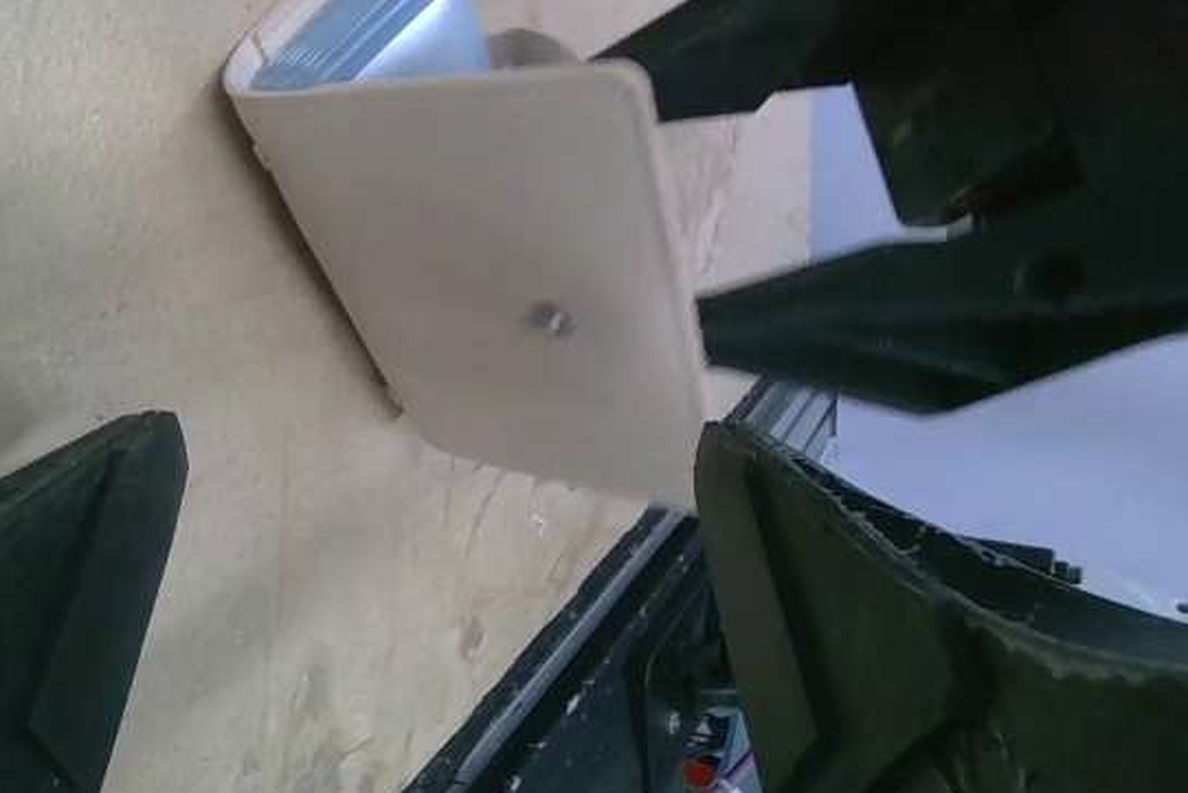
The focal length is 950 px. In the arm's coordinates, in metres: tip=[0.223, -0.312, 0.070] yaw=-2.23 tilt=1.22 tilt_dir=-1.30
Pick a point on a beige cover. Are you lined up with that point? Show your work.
Beige cover: pixel (475, 190)
Going straight down, the gripper lands at: (171, 410)
Error right in the image ≈ 0.017 m
Error up in the image ≈ 0.041 m
Image right, in the arm's axes = (cos(yaw), sin(yaw)) = (cos(-2.23), sin(-2.23)) = (-0.612, -0.790)
Image up, in the arm's axes = (-sin(yaw), cos(yaw)) = (0.790, -0.612)
Move = error right × image right + error up × image up = 0.017 × (-0.612, -0.790) + 0.041 × (0.790, -0.612) = (0.022, -0.039) m
Goal = tip + move = (0.223, -0.312) + (0.022, -0.039) = (0.245, -0.351) m
Distance to move = √(0.022² + (-0.039)²) = 0.045 m
Lined up (within 0.02 m)? 0.045 ≥ 0.02, so no
